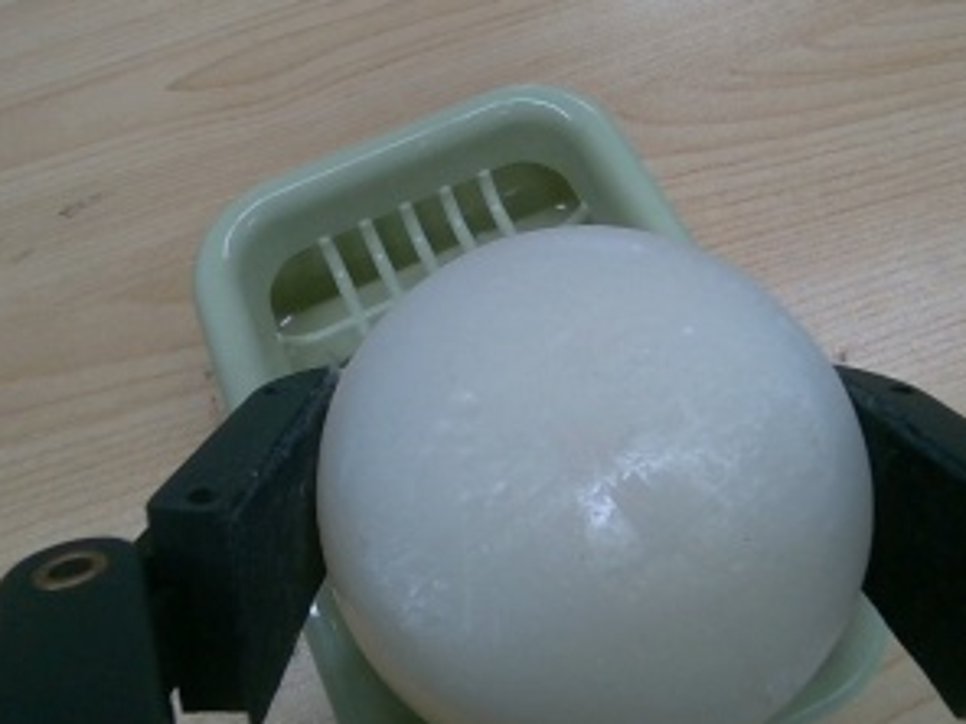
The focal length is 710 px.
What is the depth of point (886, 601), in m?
0.084
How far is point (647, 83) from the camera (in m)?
0.178
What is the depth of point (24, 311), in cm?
16.2
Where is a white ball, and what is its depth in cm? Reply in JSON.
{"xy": [595, 477], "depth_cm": 6.9}
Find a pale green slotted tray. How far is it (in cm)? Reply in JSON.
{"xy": [517, 164], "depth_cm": 14.6}
